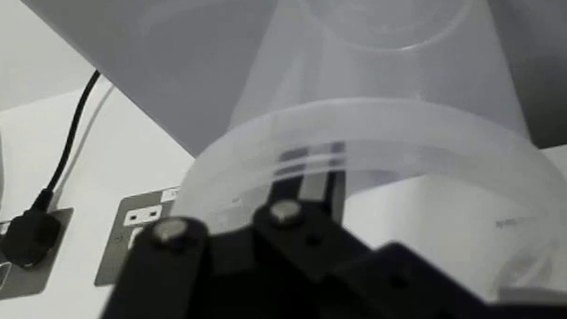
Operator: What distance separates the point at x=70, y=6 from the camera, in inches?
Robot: approx. 11.4 inches
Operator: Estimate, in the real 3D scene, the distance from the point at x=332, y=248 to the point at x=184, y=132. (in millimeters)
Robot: approx. 256 millimeters
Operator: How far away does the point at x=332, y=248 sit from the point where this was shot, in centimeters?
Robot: approx. 10.8 centimeters
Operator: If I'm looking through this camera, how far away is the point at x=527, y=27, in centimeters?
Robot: approx. 25.9 centimeters
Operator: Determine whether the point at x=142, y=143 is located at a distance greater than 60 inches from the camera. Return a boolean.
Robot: false
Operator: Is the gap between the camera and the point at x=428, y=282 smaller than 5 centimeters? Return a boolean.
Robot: false
